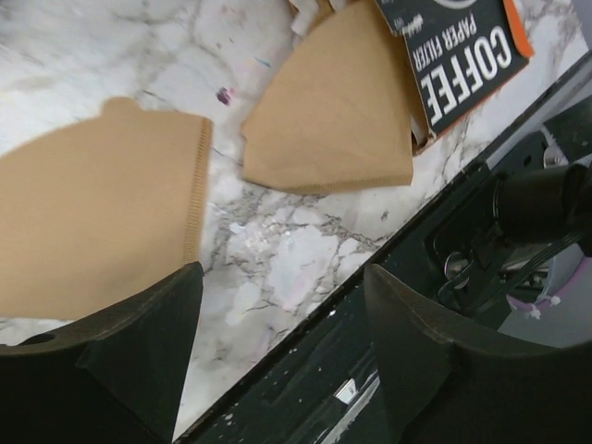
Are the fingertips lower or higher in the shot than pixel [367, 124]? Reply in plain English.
In the shot, the fingertips appear lower than pixel [367, 124].
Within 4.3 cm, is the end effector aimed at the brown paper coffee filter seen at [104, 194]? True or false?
False.
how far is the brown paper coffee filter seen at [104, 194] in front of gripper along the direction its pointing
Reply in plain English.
Approximately 4.6 cm.
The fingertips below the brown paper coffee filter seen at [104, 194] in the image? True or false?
True.
